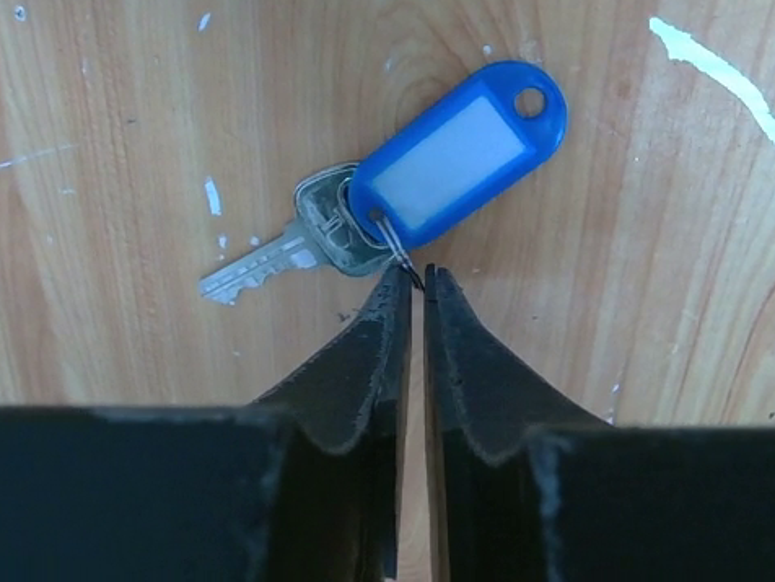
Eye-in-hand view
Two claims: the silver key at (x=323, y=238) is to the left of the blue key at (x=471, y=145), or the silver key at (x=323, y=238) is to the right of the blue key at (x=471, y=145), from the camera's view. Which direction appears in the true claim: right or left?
left
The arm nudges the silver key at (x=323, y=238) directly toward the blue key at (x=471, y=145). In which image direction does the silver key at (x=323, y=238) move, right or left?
right
